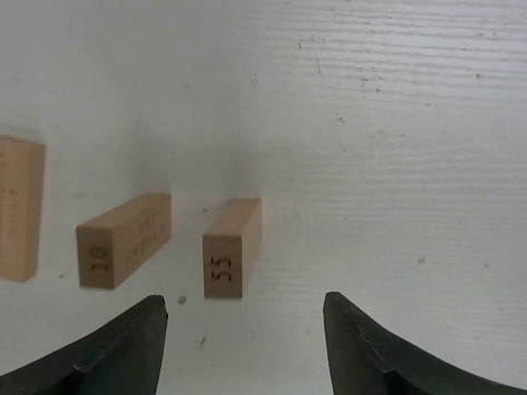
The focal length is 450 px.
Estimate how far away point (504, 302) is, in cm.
22.8
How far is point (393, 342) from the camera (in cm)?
9.7
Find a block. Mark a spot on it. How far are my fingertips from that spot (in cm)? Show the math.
Where the fingertips would meet: at (244, 303), depth ≈ 14.9 cm
Block: at (12, 194), depth ≈ 22.3 cm
Ahead = object depth - fingertip depth = 22.3 - 14.9 = 7.4 cm
Right of the fingertips ≈ -12.0 cm
Down from the fingertips ≈ -4.5 cm
Straight-line distance = sqrt(ahead^2 + right^2 + down^2) = sqrt(7.4^2 + (-12.0)^2 + (-4.5)^2) = 14.8 cm
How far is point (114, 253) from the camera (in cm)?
16.2
